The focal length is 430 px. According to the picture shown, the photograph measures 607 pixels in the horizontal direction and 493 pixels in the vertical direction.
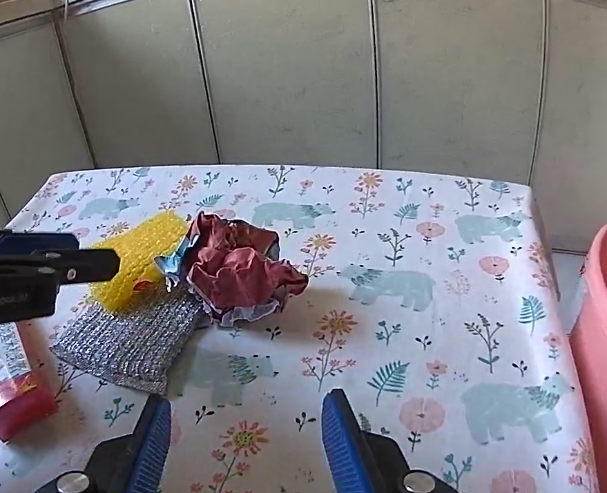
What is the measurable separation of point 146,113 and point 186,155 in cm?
15.3

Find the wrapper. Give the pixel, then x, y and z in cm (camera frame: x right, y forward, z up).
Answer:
(241, 270), at (-3.3, 22.5, -1.3)

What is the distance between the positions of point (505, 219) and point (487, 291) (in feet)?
0.293

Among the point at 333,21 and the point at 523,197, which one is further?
the point at 333,21

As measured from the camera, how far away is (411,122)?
3.084ft

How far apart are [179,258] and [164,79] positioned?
2.861ft

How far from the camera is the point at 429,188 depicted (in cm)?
36.5

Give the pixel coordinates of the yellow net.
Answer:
[141, 263]

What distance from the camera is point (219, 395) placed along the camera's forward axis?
21.1 cm

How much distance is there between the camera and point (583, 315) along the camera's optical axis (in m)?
0.230

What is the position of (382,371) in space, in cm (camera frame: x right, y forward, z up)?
(4.4, 22.0, -6.6)

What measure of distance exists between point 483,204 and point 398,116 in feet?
2.133

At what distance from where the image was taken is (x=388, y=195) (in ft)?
1.194

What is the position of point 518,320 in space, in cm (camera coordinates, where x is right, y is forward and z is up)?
(13.7, 24.2, -4.2)

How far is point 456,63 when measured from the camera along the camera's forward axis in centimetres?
84.2

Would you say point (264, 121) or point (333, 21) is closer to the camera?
point (333, 21)

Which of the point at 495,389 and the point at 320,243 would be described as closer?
the point at 495,389

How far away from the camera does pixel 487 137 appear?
92.5cm

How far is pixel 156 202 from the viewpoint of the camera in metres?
0.389
